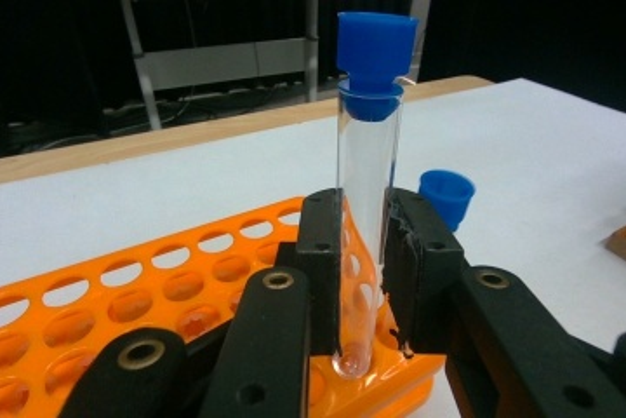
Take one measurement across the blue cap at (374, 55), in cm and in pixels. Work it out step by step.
Actual span ≈ 1.2 cm
Edges: (338, 55), (411, 55)
Apparent span = 411 - 338 = 73 px
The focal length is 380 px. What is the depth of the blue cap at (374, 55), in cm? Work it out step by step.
Depth = focal length × actual span / apparent span = 380 × 1.2 / 73 = 6.2 cm
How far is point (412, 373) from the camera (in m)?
0.14
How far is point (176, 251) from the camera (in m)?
0.20
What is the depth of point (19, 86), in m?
1.51
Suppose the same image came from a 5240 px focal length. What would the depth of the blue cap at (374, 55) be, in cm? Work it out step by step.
Depth = focal length × actual span / apparent span = 5240 × 1.2 / 73 = 86.1 cm
